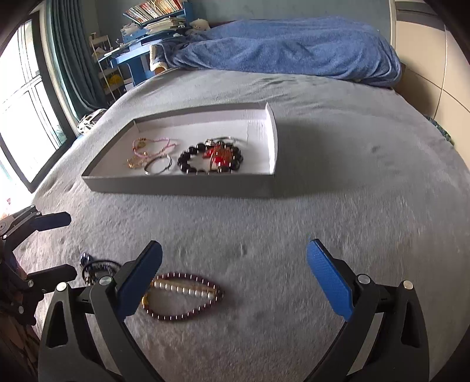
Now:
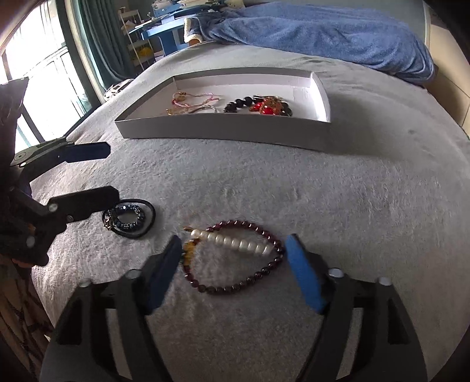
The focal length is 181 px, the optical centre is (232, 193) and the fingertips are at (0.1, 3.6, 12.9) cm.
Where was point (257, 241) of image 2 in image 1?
[202, 289]
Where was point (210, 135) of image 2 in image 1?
[165, 192]
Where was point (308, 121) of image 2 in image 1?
[252, 175]
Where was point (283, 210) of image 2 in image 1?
[229, 267]
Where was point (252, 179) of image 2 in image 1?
[202, 238]
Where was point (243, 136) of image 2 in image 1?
[194, 192]
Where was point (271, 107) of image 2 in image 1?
[221, 155]
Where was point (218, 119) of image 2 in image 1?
[171, 180]
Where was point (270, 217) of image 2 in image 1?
[218, 275]
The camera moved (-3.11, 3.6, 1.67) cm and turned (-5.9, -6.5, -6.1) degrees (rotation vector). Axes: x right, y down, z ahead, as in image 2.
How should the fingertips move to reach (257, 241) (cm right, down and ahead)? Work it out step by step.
Match in image 1: (202, 289)
Lens distortion: too large to triangulate
Depth by eye ~ 12.5 cm
Right of the camera = (x - centre x) * depth / focal length = (257 - 232) * 12.5 / 181 = 1.7 cm
Down from the camera = (y - centre y) * depth / focal length = (241 - 193) * 12.5 / 181 = 3.3 cm
Offset = (right, down, depth) - fingertips = (1.7, 3.3, 12.5) - (0.1, 3.6, 12.9) = (1.6, -0.3, -0.4) cm
If I closed now, would that point be between the fingertips? yes
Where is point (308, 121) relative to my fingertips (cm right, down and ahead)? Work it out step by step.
Match in image 1: (252, 175)
Lens distortion: too large to triangulate
Depth by eye ~ 14.9 cm
Right of the camera ~ 7.0 cm
Down from the camera ~ -6.7 cm
Offset = (right, down, depth) - fingertips = (7.0, -6.7, 14.9) - (0.1, 3.6, 12.9) = (6.9, -10.3, 2.0) cm
If I closed now, would that point be between the fingertips? no
